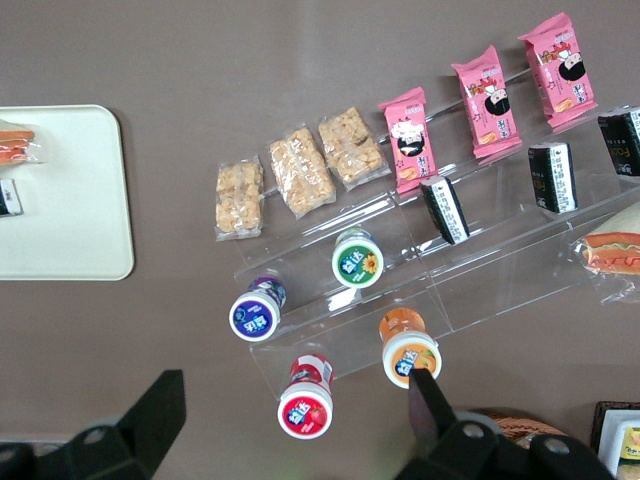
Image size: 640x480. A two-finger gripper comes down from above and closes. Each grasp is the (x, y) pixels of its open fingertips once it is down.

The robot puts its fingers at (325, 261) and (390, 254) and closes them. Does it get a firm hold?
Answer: Yes

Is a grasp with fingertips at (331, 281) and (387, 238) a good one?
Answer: Yes

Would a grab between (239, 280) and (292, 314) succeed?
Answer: Yes

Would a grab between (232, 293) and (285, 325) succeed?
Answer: Yes

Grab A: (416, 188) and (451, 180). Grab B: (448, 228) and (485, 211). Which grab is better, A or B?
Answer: A

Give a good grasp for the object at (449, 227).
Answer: [[421, 216], [463, 200]]

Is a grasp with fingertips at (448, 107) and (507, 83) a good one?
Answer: Yes

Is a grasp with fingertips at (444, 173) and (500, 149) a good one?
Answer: No

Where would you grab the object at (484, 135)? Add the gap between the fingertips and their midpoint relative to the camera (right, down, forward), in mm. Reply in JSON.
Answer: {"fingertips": [[450, 124], [513, 98]], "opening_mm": 85, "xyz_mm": [205, -168, 499]}

